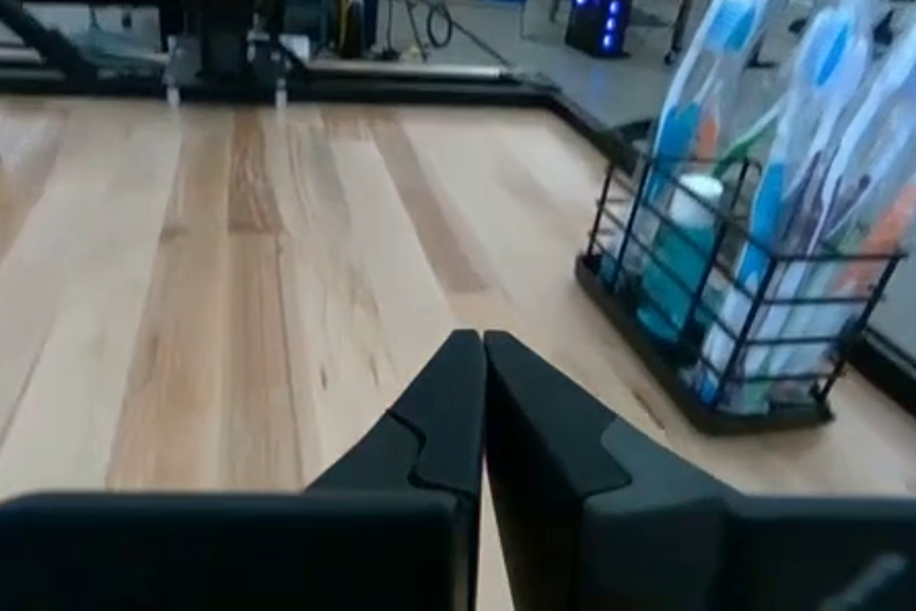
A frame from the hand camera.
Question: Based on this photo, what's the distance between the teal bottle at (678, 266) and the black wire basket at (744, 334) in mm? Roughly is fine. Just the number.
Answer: 63

